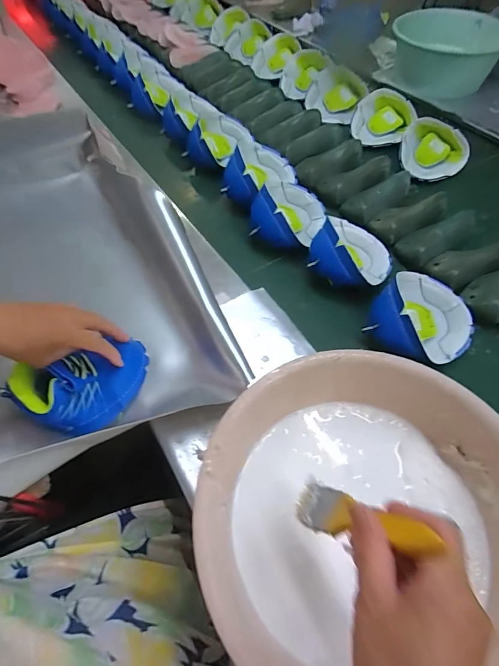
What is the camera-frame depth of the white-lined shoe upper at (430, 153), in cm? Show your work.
Edge pixels: (399, 152), (470, 152)
Real size across the view ≈ 16.4 cm
Apparent size = 470 - 399 = 71 px
Focal length ≈ 370 px
Distance from the camera = focal length · real size / apparent size = 370 · 16.4 / 71 = 85.5 cm
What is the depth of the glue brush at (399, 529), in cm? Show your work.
Edge pixels: (298, 500), (441, 554)
Real size across the view ≈ 11.6 cm
Apparent size = √((441 - 298)² + (554 - 500)²) = 153 px
Distance from the camera = focal length · real size / apparent size = 370 · 11.6 / 153 = 28.1 cm
